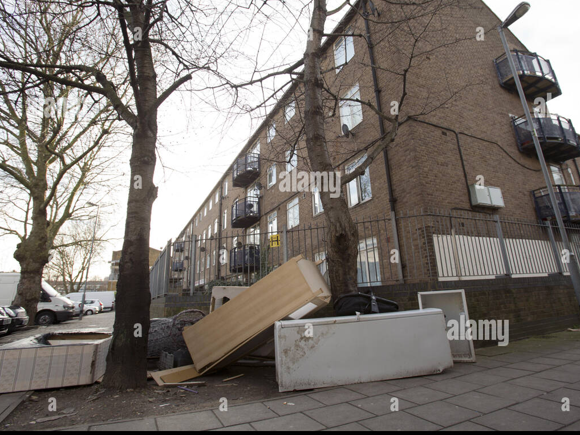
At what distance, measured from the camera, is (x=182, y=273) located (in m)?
8.15

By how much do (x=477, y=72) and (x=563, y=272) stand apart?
26.4ft

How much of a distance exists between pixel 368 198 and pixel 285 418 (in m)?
8.44

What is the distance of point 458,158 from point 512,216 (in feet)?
9.53

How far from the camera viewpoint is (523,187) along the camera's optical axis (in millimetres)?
11197

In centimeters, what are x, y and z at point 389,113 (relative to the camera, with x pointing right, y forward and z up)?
(316, 988, 327)

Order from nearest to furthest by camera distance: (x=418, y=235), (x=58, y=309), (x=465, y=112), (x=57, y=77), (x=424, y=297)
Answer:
(x=57, y=77), (x=424, y=297), (x=418, y=235), (x=465, y=112), (x=58, y=309)

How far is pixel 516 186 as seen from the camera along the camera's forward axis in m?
11.0

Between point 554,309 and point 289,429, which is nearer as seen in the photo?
point 289,429

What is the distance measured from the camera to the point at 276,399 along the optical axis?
3.38 metres

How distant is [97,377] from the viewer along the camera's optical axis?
4.20 metres

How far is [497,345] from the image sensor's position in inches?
230

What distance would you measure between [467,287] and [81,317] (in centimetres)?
2450

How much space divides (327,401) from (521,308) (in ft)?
18.0

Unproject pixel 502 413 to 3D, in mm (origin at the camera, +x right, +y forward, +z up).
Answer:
(1726, 2547, -1586)

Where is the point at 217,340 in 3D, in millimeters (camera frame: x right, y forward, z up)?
(-928, 4279, -1587)

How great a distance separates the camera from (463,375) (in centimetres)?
385

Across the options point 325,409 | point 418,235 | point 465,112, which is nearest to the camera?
point 325,409

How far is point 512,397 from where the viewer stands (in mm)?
2940

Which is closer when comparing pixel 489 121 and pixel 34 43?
pixel 34 43

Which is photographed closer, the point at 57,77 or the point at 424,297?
the point at 57,77

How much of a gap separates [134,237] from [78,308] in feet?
71.0
